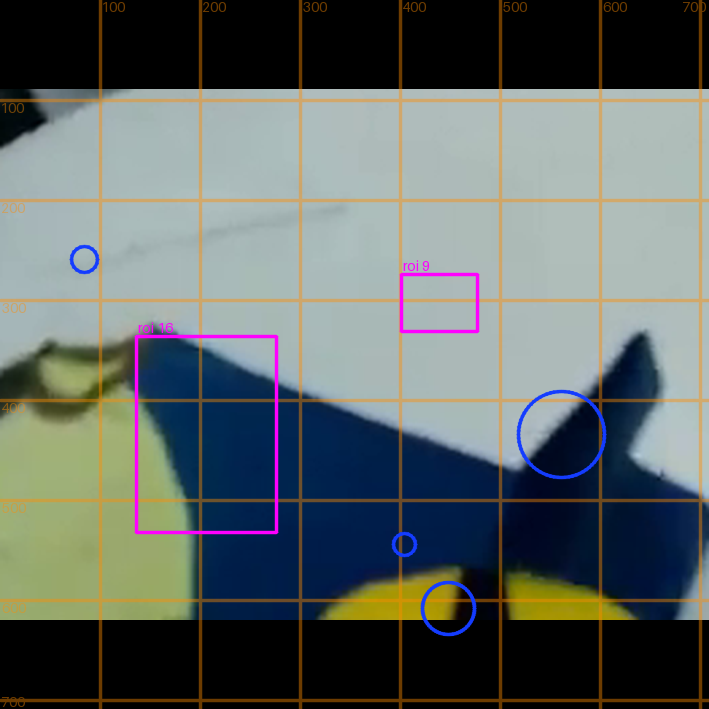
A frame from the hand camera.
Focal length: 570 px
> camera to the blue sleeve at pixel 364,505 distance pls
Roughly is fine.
I'd estimate 0.24 m.
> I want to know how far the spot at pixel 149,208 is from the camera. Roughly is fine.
0.53 m.
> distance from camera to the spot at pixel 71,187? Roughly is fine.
0.68 m from the camera.
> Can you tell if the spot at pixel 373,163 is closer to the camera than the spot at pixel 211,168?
yep
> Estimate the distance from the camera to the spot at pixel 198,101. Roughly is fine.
The spot at pixel 198,101 sits about 0.75 m away.
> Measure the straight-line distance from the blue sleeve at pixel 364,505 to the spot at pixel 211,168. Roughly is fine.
roughly 0.43 m
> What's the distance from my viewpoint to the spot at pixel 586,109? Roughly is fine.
I'd estimate 0.42 m.
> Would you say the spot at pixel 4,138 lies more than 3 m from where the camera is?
nope
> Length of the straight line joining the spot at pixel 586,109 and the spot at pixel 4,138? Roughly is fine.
I'd say 2.51 m.
